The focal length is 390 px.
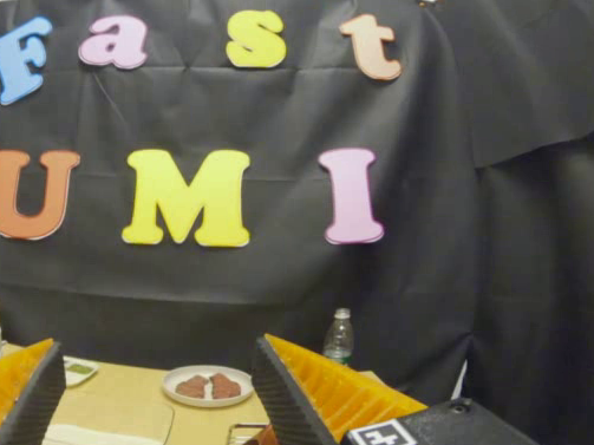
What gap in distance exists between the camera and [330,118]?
1.136 meters

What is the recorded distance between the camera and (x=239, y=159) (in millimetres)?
1083

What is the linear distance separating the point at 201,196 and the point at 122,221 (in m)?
0.242

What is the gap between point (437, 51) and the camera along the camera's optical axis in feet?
4.057

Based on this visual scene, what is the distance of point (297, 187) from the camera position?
109.5 cm

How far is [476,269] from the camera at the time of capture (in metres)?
1.139

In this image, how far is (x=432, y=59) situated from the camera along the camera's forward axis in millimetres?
1223

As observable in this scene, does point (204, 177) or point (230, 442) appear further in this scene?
point (204, 177)

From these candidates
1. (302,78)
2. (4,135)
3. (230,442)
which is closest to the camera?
(230,442)

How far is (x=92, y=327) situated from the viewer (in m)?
0.928

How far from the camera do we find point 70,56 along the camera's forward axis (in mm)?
922

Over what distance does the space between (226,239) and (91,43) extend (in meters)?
0.824

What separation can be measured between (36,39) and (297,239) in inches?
43.05

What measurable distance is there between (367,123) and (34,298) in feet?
3.833

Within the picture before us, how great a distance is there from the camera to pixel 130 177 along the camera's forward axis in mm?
999

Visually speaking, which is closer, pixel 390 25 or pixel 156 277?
pixel 156 277

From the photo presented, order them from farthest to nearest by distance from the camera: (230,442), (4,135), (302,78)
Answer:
(302,78), (4,135), (230,442)

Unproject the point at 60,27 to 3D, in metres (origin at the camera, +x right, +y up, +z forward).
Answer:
(-0.712, 0.735, 0.899)

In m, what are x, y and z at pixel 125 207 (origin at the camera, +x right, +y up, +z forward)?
(-0.481, 0.047, 0.990)

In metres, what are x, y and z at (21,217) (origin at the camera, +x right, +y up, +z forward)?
(-0.753, 0.004, 0.848)

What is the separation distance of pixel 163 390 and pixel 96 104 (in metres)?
0.920

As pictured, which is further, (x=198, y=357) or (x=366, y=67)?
(x=366, y=67)

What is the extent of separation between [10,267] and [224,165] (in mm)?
716
